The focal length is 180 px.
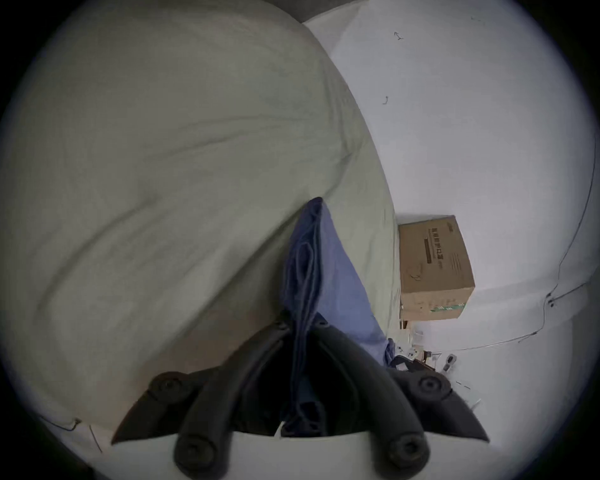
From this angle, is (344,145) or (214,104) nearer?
(214,104)

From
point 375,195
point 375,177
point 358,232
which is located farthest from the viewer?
point 375,177

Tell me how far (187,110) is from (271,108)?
0.300ft

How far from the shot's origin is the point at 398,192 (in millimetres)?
1107

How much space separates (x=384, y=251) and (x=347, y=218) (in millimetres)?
323

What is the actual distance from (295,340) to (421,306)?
4.263ft

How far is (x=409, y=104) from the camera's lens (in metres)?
0.66

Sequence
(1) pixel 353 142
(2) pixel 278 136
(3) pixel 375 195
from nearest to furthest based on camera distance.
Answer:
1. (2) pixel 278 136
2. (1) pixel 353 142
3. (3) pixel 375 195

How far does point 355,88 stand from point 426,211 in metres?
0.97

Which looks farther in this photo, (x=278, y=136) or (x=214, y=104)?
(x=278, y=136)

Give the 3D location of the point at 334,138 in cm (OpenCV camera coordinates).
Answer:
(5.8, -17.3, 27.1)

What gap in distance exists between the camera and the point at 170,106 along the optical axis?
63mm

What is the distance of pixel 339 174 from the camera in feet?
0.84

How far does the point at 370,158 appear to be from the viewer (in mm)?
592

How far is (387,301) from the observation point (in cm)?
48.8

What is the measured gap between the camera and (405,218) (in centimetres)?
124.2

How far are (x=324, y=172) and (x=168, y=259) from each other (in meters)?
0.20

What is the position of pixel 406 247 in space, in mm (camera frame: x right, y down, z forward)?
(762, 54, 1142)

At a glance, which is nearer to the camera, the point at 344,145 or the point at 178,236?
the point at 178,236

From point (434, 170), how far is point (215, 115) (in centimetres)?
126.2

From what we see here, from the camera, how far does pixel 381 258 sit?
44.3cm

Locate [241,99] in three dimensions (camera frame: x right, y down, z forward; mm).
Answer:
(-46, -111, 109)

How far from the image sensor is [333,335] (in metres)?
0.08
